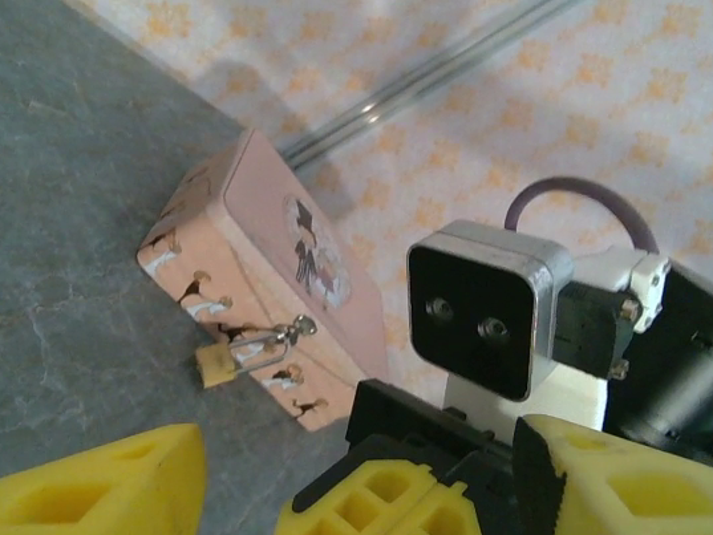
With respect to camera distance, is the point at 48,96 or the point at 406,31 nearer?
the point at 48,96

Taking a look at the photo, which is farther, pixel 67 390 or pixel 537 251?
pixel 67 390

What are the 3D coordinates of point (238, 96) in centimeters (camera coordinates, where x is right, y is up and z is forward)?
(-16.5, 23.9, 72.0)

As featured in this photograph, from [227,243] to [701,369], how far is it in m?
0.29

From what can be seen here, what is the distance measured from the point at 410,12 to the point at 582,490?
740 mm

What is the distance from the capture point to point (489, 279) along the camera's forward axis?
5.36 inches

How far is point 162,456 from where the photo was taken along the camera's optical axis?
7.8cm

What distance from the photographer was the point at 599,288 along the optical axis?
0.13 meters

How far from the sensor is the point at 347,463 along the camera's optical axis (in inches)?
5.87

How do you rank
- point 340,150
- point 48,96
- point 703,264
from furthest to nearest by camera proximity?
point 340,150, point 703,264, point 48,96

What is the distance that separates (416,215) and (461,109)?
0.18 meters

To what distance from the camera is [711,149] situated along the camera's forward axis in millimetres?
672

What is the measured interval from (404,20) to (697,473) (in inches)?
29.25

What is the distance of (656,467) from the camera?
0.233 feet

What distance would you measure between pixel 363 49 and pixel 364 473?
694 millimetres

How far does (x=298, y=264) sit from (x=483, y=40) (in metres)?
0.55

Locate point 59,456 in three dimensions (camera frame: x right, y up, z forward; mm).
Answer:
(-152, -96, 268)

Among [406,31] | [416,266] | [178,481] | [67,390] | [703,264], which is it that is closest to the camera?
[178,481]

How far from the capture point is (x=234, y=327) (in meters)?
0.42

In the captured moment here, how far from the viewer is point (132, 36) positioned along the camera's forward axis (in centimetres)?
55.6

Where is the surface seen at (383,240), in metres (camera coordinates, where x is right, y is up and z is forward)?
(0.042, 0.042, 0.827)

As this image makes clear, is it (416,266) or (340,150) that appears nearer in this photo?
(416,266)

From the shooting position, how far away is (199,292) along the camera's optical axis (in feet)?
1.32
